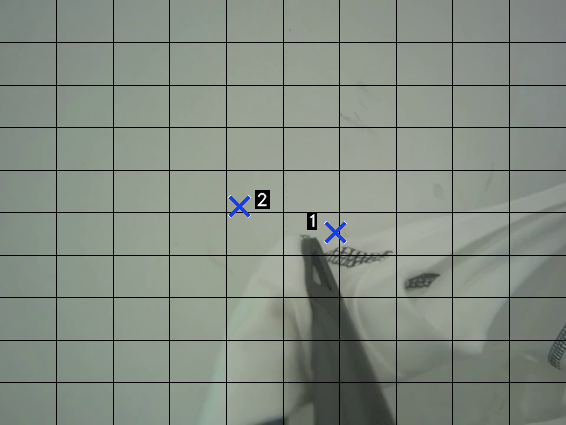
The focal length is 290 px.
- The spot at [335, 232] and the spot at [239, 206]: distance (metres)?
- 0.080 meters
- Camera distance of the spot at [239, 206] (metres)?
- 0.214 meters
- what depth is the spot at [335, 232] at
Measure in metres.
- 0.235 meters
